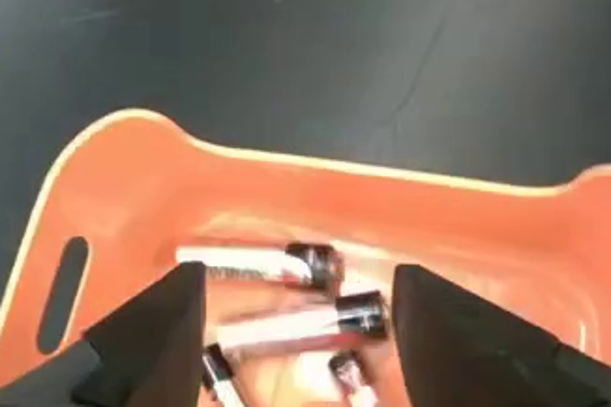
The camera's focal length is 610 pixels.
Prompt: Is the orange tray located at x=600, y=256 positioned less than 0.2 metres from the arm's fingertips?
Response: yes

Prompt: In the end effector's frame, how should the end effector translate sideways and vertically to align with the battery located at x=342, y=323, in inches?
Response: 0.8 inches right, 1.9 inches down

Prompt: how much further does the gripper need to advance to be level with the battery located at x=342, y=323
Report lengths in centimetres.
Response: 6.8 centimetres

